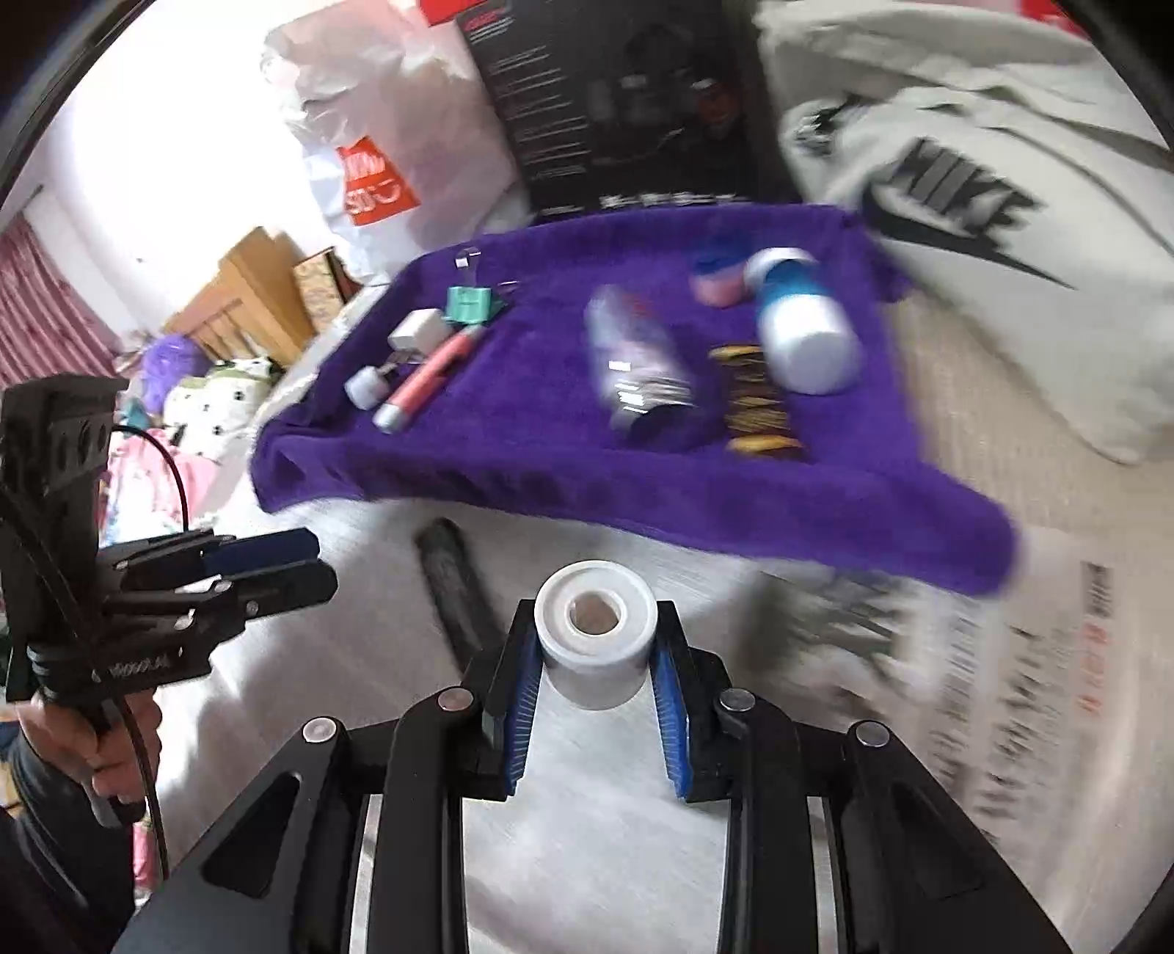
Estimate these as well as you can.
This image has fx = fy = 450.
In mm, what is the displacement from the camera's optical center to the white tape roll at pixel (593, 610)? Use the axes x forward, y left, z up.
[110, 1, -27]
